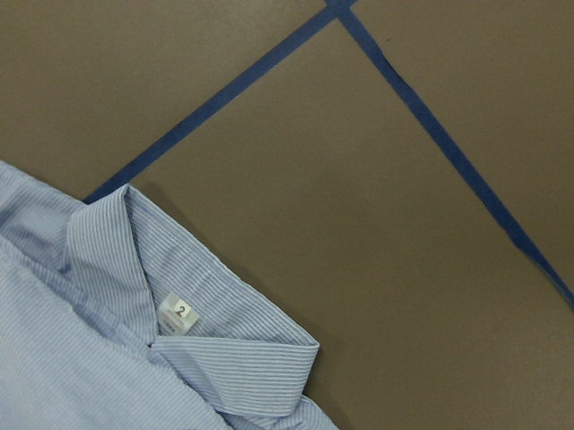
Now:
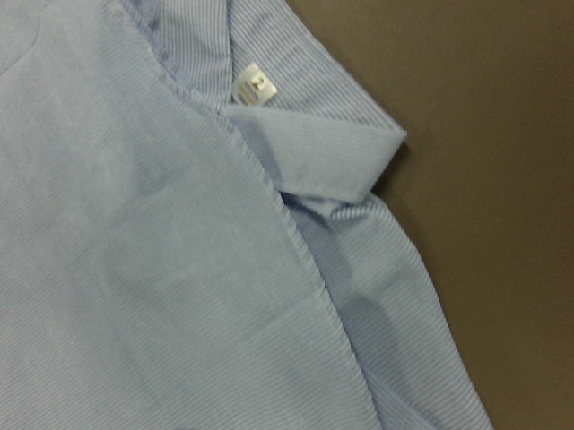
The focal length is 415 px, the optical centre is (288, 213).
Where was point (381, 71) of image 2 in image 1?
[286, 288]
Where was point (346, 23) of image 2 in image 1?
[250, 246]
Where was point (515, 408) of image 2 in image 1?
out of view
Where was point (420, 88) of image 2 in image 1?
[321, 301]
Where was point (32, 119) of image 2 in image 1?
out of view
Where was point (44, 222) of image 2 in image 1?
out of view
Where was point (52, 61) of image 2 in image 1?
out of view
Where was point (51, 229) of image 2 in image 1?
out of view
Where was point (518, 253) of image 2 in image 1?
out of view
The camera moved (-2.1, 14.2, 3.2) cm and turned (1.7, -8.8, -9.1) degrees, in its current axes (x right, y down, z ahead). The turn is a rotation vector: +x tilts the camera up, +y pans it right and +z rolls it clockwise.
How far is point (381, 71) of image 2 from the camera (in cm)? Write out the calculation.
Match in image 1: (286, 288)
Lens distortion: small
Without the rotation = (286, 288) rotated by (-1.7, 8.8, 9.1) degrees = (337, 305)
Disparity in y = 305 - 71 = 234 px
Pixels from centre = 305 - 213 = 92 px
Depth = (focal length * move down - pixels from centre * move ahead) / disparity = (415 * 14.2 - 92 * 3.2) / 234 = (5893 - 294.4) / 234 = 5598.6 / 234 = 23.9 cm
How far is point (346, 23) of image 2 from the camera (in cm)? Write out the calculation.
Match in image 1: (250, 246)
Lens distortion: small
Without the rotation = (250, 246) rotated by (-1.7, 8.8, 9.1) degrees = (308, 257)
Disparity in y = 257 - 23 = 234 px
Pixels from centre = 257 - 213 = 44 px
Depth = (focal length * move down - pixels from centre * move ahead) / disparity = (415 * 14.2 - 44 * 3.2) / 234 = (5893 - 140.8) / 234 = 5752.2 / 234 = 24.6 cm
